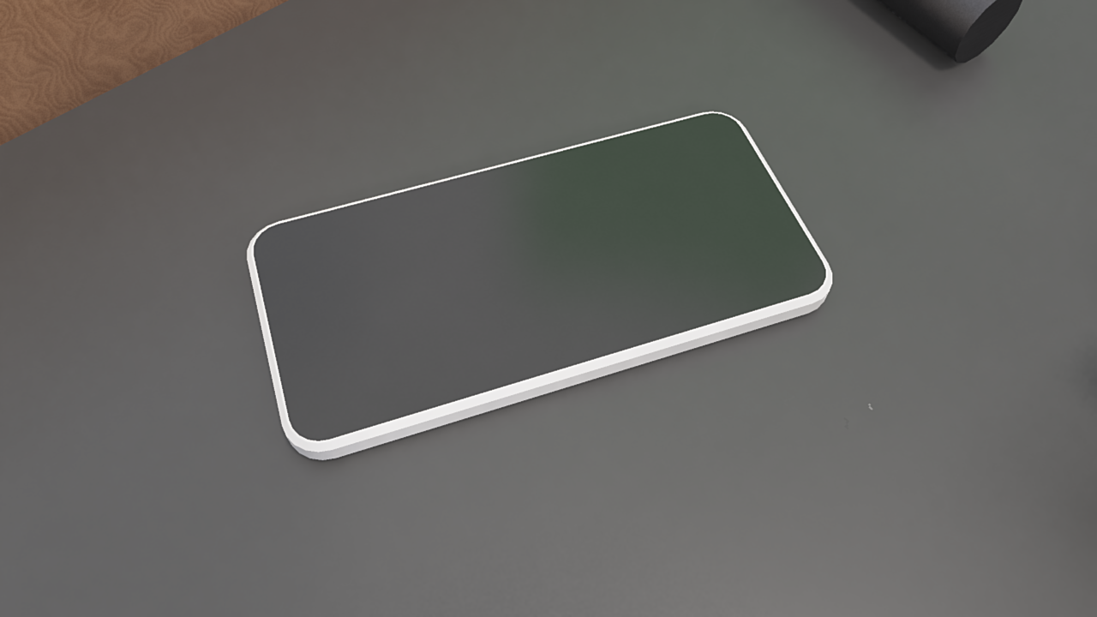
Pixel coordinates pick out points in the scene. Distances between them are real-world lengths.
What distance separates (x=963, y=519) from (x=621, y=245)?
10.7cm

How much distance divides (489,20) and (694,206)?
104 mm

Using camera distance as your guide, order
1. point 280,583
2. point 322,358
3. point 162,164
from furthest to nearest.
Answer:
point 162,164 > point 322,358 > point 280,583

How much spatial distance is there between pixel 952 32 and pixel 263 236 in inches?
8.43

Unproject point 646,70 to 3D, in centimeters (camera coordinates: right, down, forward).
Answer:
(3.1, -7.6, 29.3)

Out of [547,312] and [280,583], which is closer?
[280,583]

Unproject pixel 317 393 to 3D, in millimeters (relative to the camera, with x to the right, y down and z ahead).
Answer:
(-56, 21, 222)

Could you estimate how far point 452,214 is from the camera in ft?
0.824

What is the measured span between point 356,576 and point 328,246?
0.287ft

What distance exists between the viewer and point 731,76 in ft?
0.956

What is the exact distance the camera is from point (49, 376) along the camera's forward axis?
0.766 feet

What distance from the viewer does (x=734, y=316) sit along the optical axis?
23.5 centimetres

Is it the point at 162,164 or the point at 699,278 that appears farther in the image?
the point at 162,164

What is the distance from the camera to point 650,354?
232 mm

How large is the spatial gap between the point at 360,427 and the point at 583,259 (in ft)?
0.239

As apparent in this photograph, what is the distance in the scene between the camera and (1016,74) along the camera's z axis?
0.293 metres

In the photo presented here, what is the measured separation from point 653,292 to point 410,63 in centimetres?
11.7

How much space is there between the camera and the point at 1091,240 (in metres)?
0.259

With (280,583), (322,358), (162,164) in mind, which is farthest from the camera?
(162,164)

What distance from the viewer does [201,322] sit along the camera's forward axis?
24.2 centimetres

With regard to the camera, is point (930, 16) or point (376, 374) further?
point (930, 16)

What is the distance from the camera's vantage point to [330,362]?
0.227m

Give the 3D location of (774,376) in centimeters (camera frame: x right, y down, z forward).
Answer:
(5.8, 1.7, 23.5)
